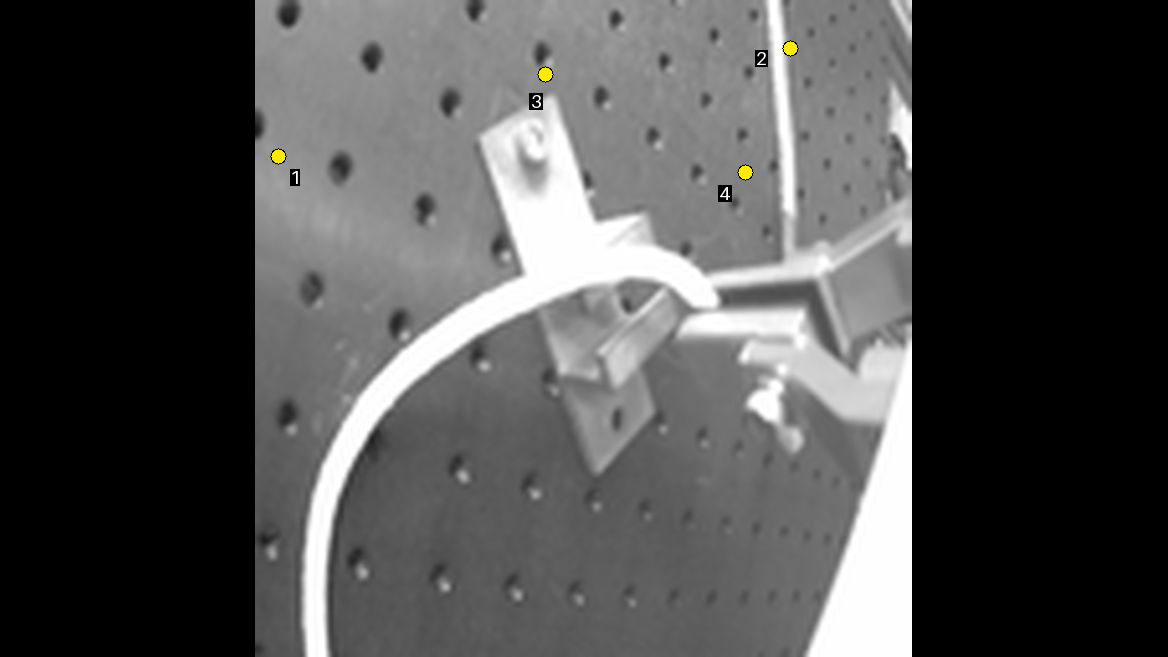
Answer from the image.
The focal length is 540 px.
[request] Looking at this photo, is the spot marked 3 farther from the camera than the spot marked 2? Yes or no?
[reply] No.
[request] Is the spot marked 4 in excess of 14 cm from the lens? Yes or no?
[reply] Yes.
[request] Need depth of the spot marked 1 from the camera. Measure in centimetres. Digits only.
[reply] 11.4
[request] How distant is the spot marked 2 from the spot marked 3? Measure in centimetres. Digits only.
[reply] 15.0
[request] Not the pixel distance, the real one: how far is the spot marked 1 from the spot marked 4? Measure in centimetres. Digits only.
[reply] 17.7
